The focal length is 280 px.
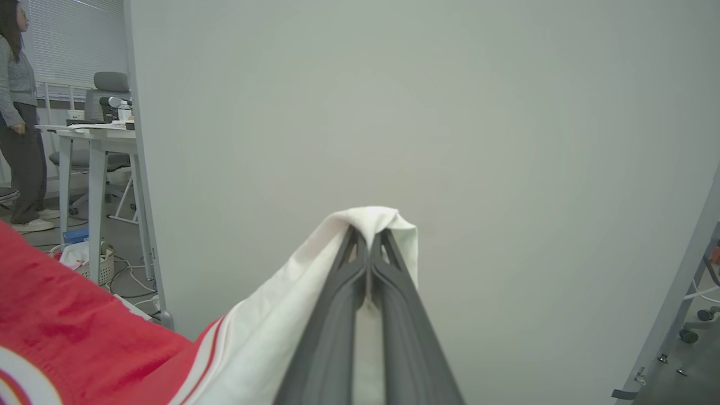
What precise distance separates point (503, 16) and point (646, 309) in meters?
0.56

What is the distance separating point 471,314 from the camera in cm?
55.7

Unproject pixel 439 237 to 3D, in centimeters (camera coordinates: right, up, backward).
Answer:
(15.6, -7.0, -53.8)

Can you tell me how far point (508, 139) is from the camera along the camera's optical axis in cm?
46.8

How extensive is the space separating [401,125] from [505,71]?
0.19 metres

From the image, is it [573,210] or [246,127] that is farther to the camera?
[246,127]

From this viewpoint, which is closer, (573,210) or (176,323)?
(573,210)

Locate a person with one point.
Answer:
(17, 112)

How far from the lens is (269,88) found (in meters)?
0.57

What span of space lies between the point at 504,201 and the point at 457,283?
0.613ft

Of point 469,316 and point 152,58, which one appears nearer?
point 469,316

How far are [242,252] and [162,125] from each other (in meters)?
0.38

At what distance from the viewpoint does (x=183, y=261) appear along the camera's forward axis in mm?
771

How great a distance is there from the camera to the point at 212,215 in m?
0.70

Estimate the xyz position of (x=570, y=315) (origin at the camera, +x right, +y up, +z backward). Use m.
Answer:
(0.393, -0.214, -0.502)

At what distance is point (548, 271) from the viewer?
495mm

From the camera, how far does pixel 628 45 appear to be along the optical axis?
0.39 meters

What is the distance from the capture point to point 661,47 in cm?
37.7
